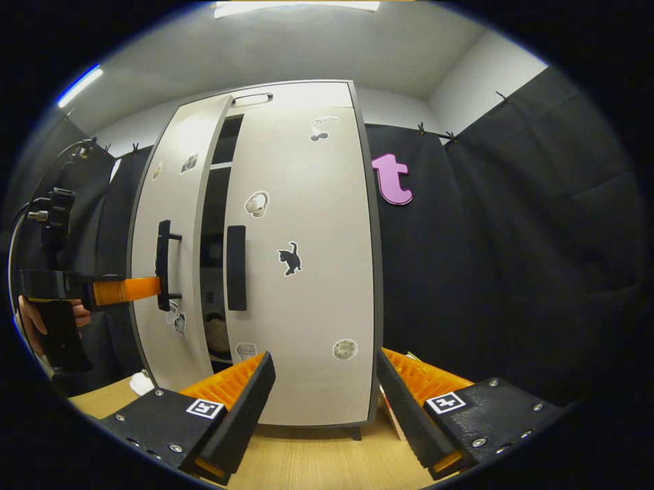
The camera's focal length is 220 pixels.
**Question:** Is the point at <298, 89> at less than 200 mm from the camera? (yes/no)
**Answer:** No

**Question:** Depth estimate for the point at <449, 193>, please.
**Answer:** 88.0 cm

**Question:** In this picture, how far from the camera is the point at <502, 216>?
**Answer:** 67.9 cm

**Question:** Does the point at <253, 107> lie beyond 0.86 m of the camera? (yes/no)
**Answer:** No

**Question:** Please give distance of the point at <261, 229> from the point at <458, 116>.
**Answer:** 185.9 cm

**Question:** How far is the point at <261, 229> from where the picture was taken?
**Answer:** 35.9 cm

